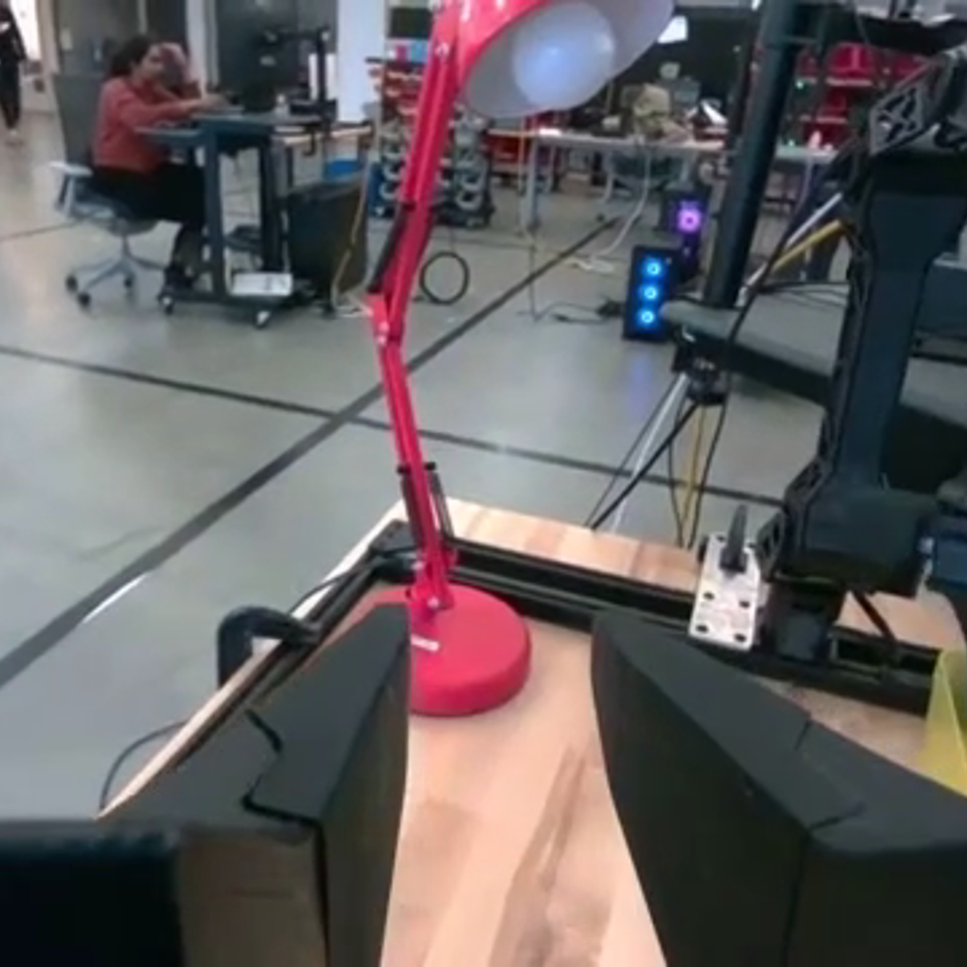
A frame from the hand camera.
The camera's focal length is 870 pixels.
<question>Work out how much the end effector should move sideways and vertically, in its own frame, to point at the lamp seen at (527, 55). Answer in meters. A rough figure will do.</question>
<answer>right: 0.04 / up: 0.12</answer>
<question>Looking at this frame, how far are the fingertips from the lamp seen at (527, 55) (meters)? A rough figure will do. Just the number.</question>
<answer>0.44</answer>
